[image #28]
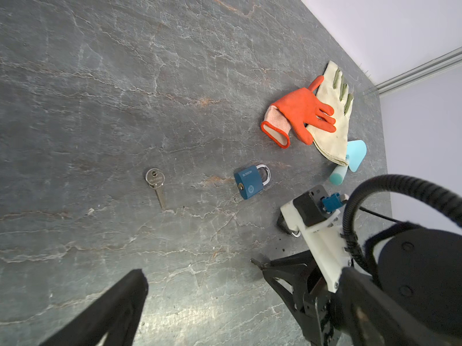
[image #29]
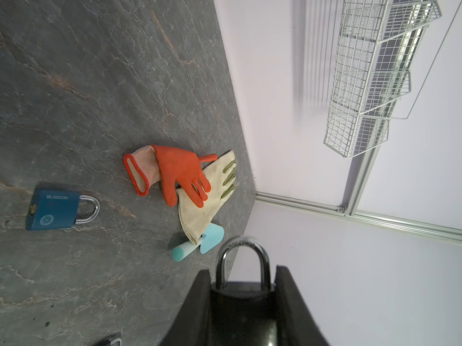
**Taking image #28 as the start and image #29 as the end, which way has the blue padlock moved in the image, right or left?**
Left

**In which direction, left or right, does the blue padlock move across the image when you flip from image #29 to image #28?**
Right

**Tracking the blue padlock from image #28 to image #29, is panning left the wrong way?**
No

